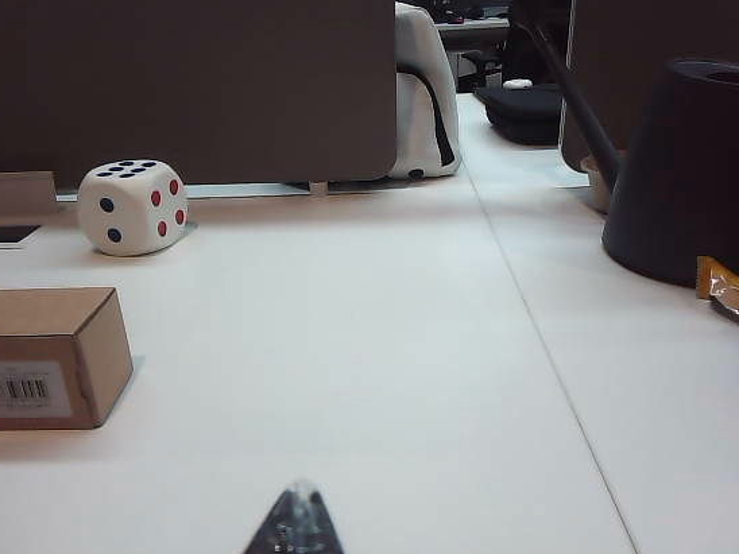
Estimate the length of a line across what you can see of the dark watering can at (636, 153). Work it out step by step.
Physical size ≈ 16.7 cm
Endpoints: (602, 237), (675, 60)
Size in the image = √((675 - 602)² + (237 - 60)²) = 191 px
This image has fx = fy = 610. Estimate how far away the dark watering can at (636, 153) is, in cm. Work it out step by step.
Depth = focal length · physical size / size in the image = 610 · 16.7 / 191 = 53.3 cm
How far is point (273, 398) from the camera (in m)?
0.401
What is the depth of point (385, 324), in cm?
48.3
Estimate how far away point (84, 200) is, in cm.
61.2
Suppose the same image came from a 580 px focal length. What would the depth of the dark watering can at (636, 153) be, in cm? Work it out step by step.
Depth = focal length · physical size / size in the image = 580 · 16.7 / 191 = 50.7 cm
